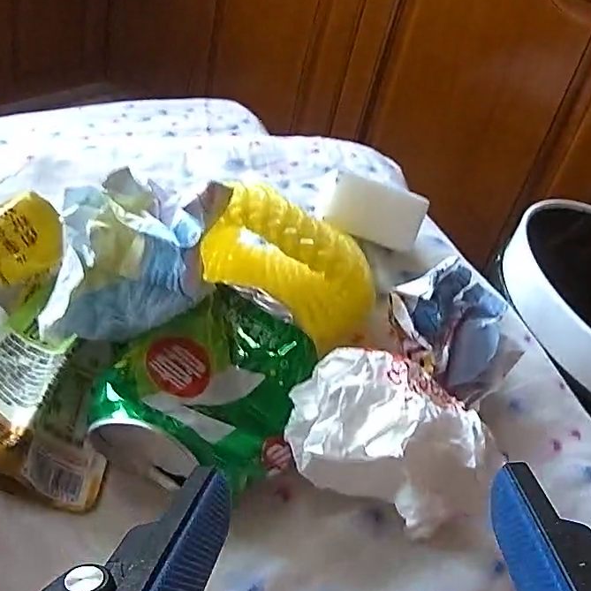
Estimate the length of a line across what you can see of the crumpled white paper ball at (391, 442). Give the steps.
True size ≈ 4.7 cm
Opposite edges: (363, 497), (428, 373)
Size in pixels = √((428 - 363)² + (497 - 373)²) = 140 px
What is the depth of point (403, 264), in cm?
31.6
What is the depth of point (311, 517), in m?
0.195
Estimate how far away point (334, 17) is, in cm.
76.7
